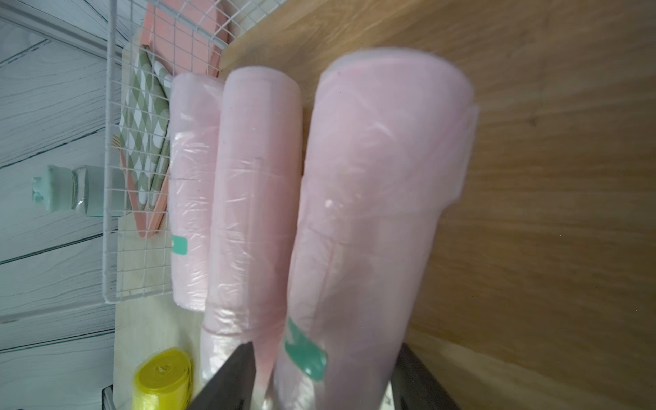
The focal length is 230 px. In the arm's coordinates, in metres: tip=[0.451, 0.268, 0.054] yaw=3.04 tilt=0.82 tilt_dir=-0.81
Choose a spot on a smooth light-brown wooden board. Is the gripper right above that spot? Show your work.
Smooth light-brown wooden board: pixel (538, 289)
Going straight down, the gripper lands at: (325, 349)
Gap right in the image ~ 0.067 m
Gap up in the image ~ 0.029 m
Image right, in the arm's axes = (cos(yaw), sin(yaw)) = (cos(3.04), sin(3.04)) = (-0.995, 0.101)
Image up, in the arm's axes = (-sin(yaw), cos(yaw)) = (-0.101, -0.995)
Move = gap right * image right + gap up * image up = 0.067 * (-0.995, 0.101) + 0.029 * (-0.101, -0.995) = (-0.070, -0.022) m
Goal = tip + move = (0.451, 0.268) + (-0.070, -0.022) = (0.381, 0.246) m
Length of the move = sqrt((-0.070)**2 + (-0.022)**2) = 0.073 m
Lined up (within 0.02 m)? 0.073 >= 0.02, so no
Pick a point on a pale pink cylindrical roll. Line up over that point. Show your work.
Pale pink cylindrical roll: pixel (196, 93)
Going straight down, the gripper lands at: (325, 349)
Gap right in the image ~ -0.077 m
Gap up in the image ~ 0.118 m
Image right, in the arm's axes = (cos(yaw), sin(yaw)) = (cos(3.04), sin(3.04)) = (-0.995, 0.101)
Image up, in the arm's axes = (-sin(yaw), cos(yaw)) = (-0.101, -0.995)
Move = gap right * image right + gap up * image up = -0.077 * (-0.995, 0.101) + 0.118 * (-0.101, -0.995) = (0.065, -0.125) m
Goal = tip + move = (0.451, 0.268) + (0.065, -0.125) = (0.516, 0.143) m
Length of the move = sqrt(0.065**2 + (-0.125)**2) = 0.141 m
Lined up before the move (within 0.02 m)? 0.141 >= 0.02, so no
